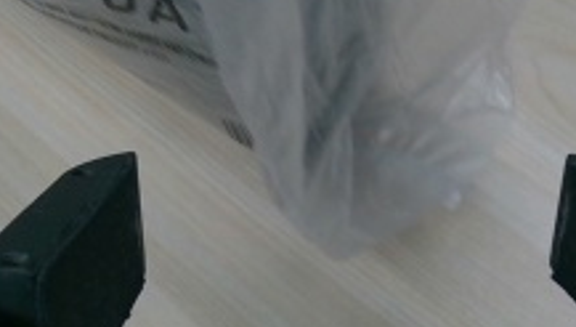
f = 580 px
The camera is separated from point x=460, y=293 by 19 cm.
From where the picture was taken, point x=463, y=216 is about 20 cm away.
The estimated depth of point x=510, y=227 from the camera is 20 cm.
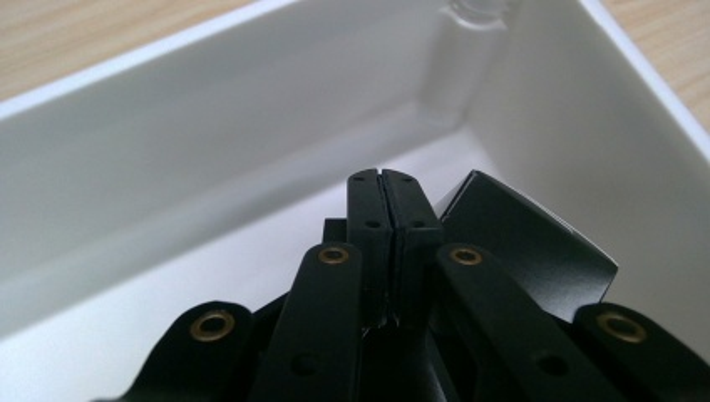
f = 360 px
The camera is separated from point x=603, y=79 by 10 cm.
From where the picture was taken, point x=310, y=59 is about 12 cm away.
The estimated depth of point x=421, y=170 from the camera is 17 cm.
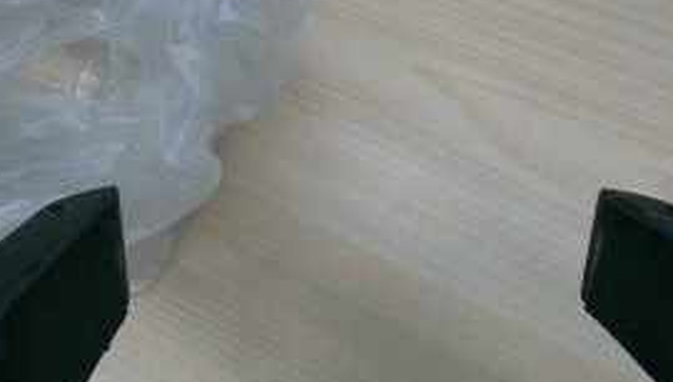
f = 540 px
The camera is separated from point x=280, y=213 by 18 cm.
From where the picture was taken, point x=664, y=340 is about 8 cm away.
The estimated depth of point x=385, y=370 from the camera is 16 cm.
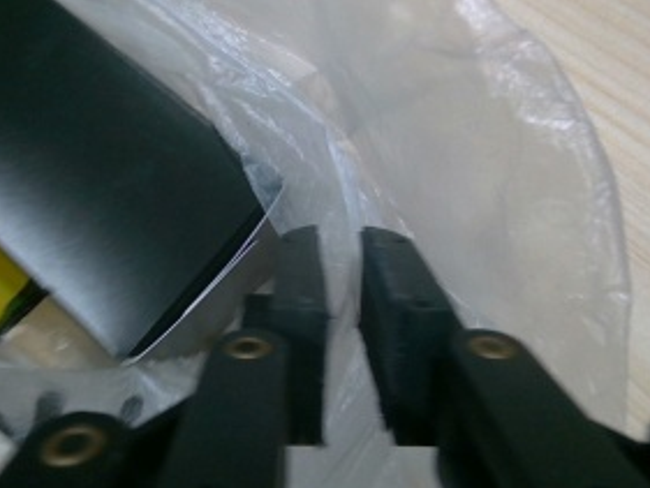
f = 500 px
The camera is separated from point x=12, y=276 by 13 cm.
From where the picture was taken, point x=392, y=371 is about 8 cm away.
The estimated depth of point x=260, y=343 from the camera is 7 cm.
